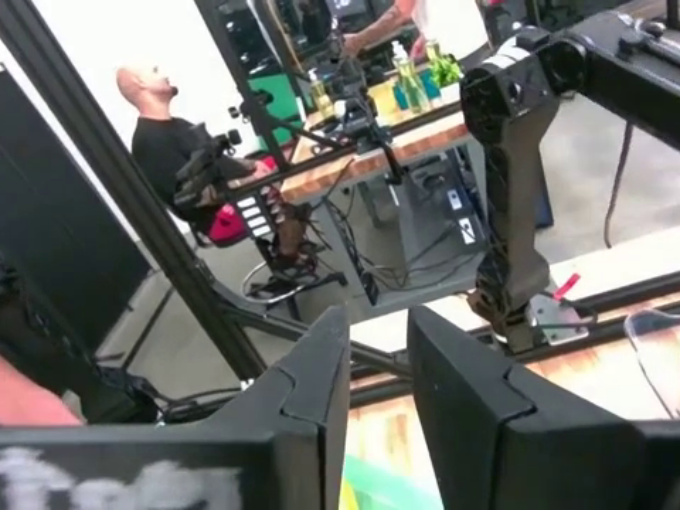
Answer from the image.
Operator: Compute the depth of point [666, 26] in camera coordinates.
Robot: 373 cm
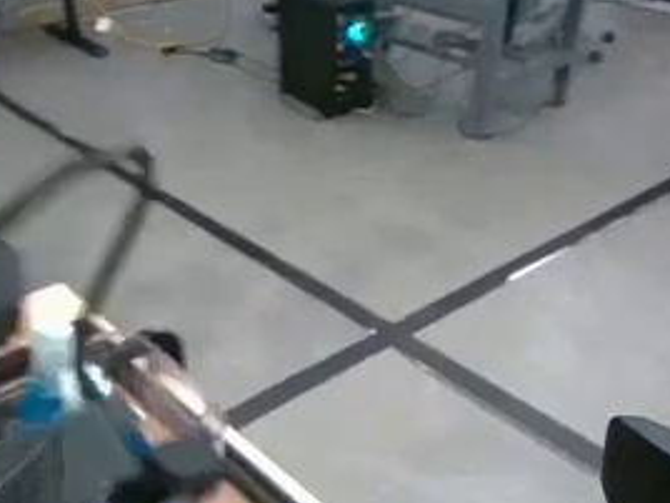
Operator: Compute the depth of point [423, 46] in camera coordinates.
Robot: 366 cm
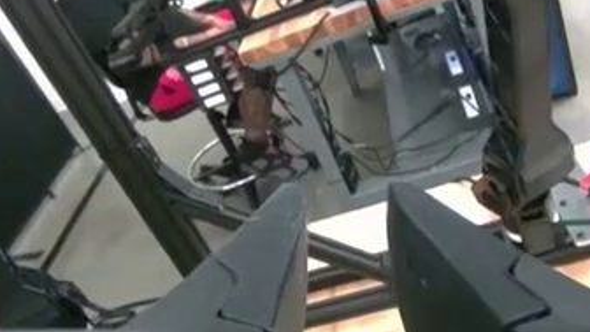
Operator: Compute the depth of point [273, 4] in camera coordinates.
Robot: 180 cm
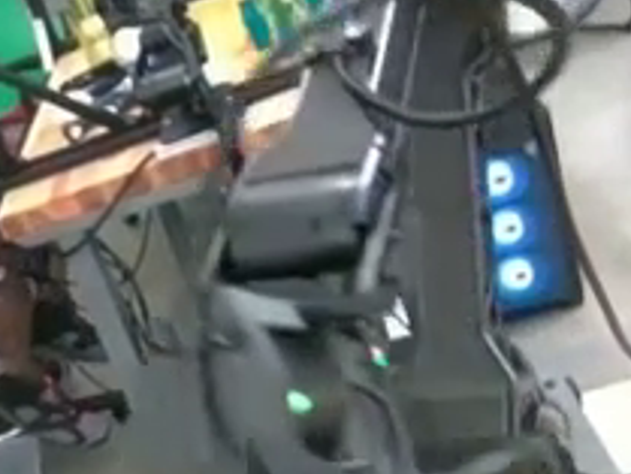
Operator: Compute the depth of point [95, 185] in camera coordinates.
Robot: 159 cm
